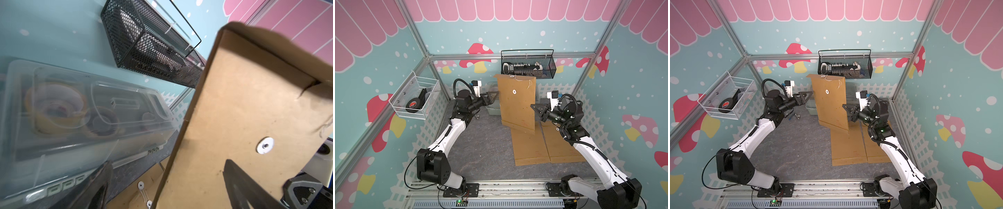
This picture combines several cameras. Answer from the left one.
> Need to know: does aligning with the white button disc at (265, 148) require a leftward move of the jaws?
no
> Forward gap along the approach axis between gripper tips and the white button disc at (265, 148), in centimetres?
4.9 cm
